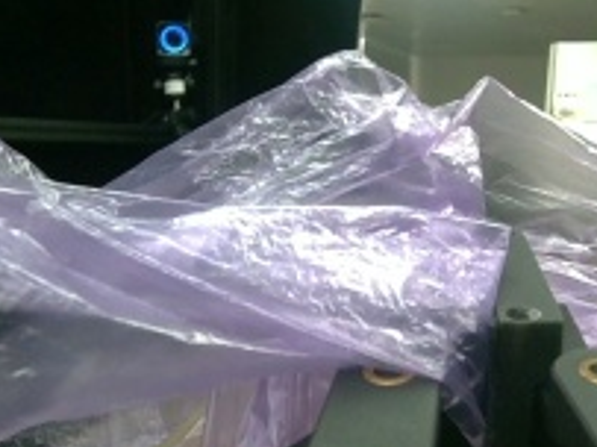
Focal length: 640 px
Q: distance between pixel (533, 1) and pixel (230, 351) in feet? No need to be exact.
16
If you measured straight from pixel (489, 1) to pixel (469, 269) with a ruler, what would you get in feet? No need to be exact.
16
camera to pixel (489, 1) distance pls
(Unit: feet) No need to be exact.
15
Measure how much further back pixel (451, 69) is relative to pixel (230, 351). (Unit: feet) No need to be exact.
16
